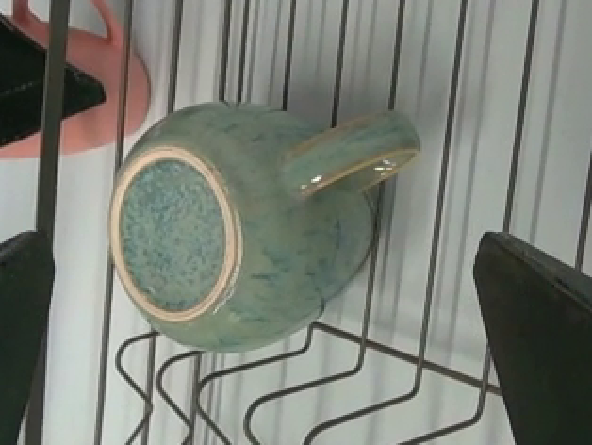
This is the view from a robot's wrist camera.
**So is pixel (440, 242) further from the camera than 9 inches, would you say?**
Yes.

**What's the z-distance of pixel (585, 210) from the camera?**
11.7 inches.

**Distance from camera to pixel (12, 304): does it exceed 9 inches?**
No.

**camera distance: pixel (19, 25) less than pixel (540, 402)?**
No.

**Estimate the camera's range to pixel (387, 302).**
14.2 inches.

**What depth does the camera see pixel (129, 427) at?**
19.6 inches.

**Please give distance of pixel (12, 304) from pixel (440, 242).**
9.5 inches.

